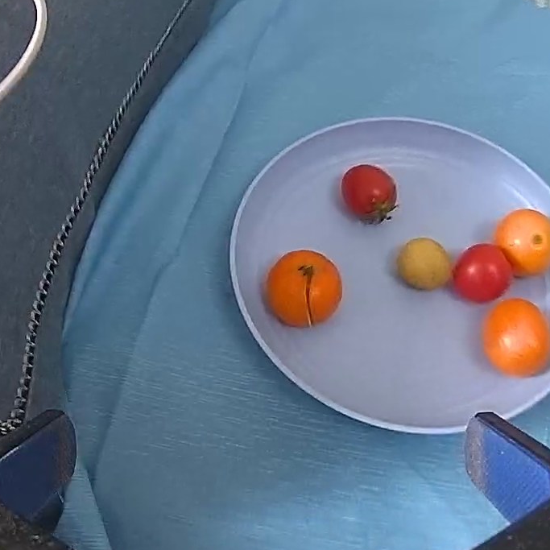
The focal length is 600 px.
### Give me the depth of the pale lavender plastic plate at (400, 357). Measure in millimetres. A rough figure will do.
roughly 288mm

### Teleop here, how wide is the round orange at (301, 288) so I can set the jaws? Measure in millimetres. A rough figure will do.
roughly 37mm

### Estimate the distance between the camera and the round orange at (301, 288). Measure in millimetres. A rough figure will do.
roughly 281mm

